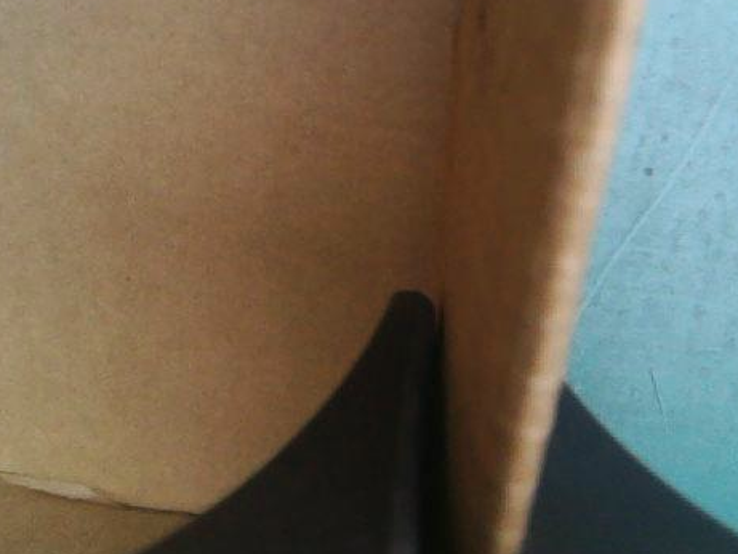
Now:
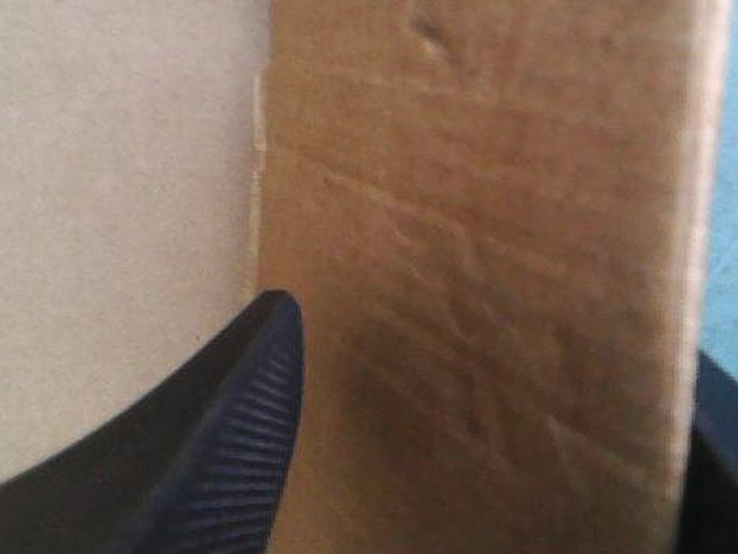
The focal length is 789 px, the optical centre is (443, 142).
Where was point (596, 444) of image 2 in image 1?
moved
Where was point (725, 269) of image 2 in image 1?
[689, 165]
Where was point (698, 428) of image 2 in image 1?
on the gripper
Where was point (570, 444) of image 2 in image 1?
moved
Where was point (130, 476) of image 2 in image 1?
on the gripper
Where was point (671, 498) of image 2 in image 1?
on the gripper
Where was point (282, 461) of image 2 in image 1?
on the gripper
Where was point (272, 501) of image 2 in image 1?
on the gripper
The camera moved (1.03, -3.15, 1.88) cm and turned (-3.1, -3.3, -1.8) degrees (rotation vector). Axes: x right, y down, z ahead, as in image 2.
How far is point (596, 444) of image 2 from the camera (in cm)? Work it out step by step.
Same point in image 1: it moved, so can't triangulate
Estimated depth ≈ 8.7 cm
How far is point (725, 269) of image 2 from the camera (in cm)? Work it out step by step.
Same point in image 1: (689, 165)
Lens distortion: small
Corrected for the turn = (689, 165) rotated by (3.1, 3.3, 1.8) degrees = (740, 131)
Disparity in y = 131 − 269 = -138 px
Pixels from centre = 131 − 142 = -11 px
Depth = (focal length × move down − pixels from centre × move ahead) / disparity = (789 × (-3.15) − (-11) × 1.88) / (-138) = (-2485.35 − (-20.68)) / (-138) = -2464.67 / (-138) = 17.9 cm
